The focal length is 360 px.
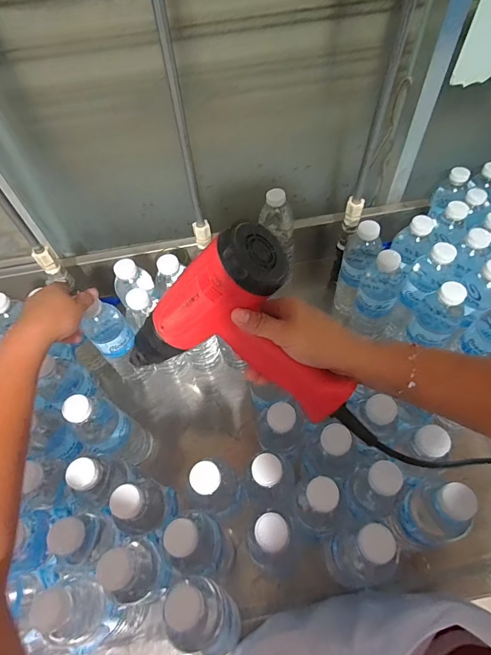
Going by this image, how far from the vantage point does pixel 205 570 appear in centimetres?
38.4

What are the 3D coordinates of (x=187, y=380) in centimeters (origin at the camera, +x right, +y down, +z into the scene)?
(-10.8, 9.9, 67.8)

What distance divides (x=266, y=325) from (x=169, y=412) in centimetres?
41.4

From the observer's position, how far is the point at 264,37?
71.3 centimetres

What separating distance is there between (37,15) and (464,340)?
0.854 metres

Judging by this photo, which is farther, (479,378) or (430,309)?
(430,309)

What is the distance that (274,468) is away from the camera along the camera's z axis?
1.227 ft

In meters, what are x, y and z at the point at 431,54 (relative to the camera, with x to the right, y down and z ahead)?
(0.272, -0.399, 0.532)

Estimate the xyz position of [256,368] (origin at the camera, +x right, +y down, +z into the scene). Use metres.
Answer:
(0.011, 0.041, 0.360)

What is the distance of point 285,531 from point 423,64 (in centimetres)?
66.9

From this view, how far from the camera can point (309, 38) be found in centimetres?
71.2

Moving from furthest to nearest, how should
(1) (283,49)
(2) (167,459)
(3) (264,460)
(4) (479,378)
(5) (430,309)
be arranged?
1. (1) (283,49)
2. (2) (167,459)
3. (5) (430,309)
4. (3) (264,460)
5. (4) (479,378)

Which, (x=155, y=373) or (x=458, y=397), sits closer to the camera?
(x=458, y=397)

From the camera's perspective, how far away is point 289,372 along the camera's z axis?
338 mm

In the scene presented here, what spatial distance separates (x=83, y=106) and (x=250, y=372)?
0.643 m

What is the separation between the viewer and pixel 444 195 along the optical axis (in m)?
0.702

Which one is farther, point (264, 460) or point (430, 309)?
point (430, 309)

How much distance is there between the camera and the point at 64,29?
0.625 m

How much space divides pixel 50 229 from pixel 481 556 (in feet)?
2.922

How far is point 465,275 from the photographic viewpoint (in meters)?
0.551

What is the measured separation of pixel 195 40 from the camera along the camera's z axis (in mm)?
691

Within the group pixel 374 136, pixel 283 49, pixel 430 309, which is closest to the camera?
pixel 374 136

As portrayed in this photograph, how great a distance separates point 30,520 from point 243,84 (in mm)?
845
